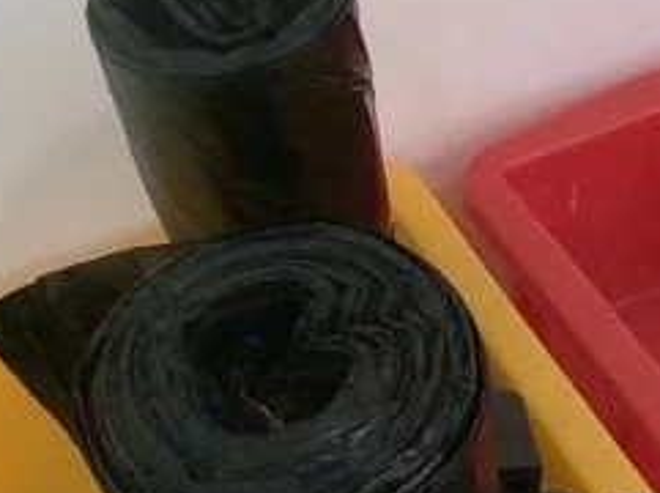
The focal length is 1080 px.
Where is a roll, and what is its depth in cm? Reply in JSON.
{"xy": [220, 15], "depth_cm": 17.0}
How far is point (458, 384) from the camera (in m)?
0.115
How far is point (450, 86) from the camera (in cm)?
28.0
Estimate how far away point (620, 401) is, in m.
0.226
